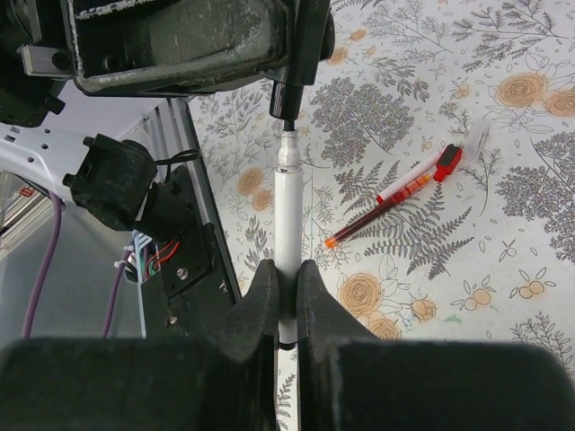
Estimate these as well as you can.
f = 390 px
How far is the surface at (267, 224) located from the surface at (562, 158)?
11.1 inches
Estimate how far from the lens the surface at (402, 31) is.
18.4 inches
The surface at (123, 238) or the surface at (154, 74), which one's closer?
the surface at (154, 74)
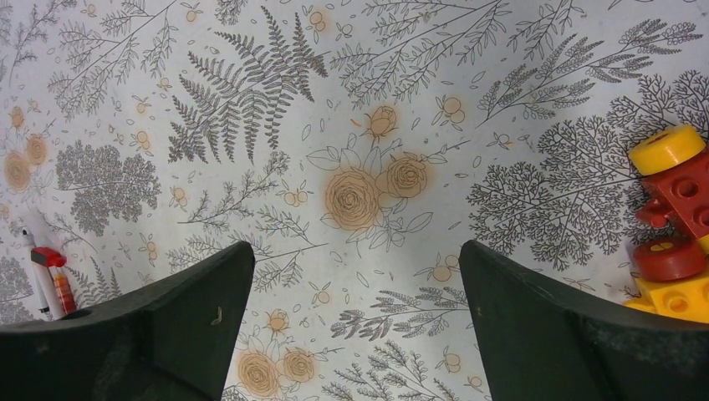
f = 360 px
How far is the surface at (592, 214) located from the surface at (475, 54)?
4.5 inches
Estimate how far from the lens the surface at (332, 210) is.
10.1 inches
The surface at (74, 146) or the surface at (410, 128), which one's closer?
the surface at (410, 128)
